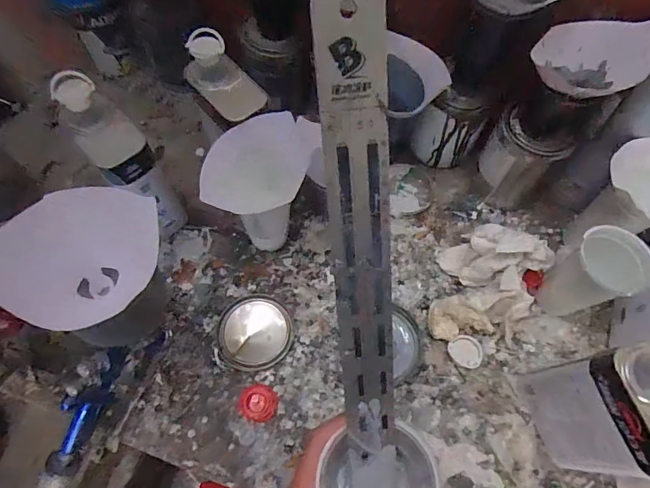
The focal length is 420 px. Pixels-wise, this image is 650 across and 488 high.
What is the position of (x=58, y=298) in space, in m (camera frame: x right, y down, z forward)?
(-0.215, 0.044, 0.346)

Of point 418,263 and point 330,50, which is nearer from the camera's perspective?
point 330,50

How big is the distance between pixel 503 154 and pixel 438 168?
122mm

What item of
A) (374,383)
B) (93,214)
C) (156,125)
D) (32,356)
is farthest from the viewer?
(156,125)

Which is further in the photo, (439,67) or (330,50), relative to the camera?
(439,67)

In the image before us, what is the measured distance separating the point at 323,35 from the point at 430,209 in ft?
1.668

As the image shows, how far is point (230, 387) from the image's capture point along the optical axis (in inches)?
21.22

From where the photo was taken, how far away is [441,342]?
21.99 inches

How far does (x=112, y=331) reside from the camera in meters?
0.448

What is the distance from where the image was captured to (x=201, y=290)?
0.593m

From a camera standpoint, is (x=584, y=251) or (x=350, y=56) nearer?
(x=350, y=56)

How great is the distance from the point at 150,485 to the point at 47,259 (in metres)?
0.423

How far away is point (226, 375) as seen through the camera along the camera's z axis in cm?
54.4

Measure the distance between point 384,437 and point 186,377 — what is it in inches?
13.34

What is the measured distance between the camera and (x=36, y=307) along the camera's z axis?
325mm

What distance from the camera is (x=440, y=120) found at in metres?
0.615

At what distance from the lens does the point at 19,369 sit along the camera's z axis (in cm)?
52.9

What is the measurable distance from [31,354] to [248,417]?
0.281 m

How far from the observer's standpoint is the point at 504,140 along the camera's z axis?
0.585 metres

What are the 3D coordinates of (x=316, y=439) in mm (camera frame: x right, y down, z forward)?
(-5, 133, 289)

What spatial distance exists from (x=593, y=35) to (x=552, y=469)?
1.708 ft

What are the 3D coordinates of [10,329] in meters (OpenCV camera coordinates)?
(-0.352, 0.095, 0.482)

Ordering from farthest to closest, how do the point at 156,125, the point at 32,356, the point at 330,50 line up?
the point at 156,125 → the point at 32,356 → the point at 330,50
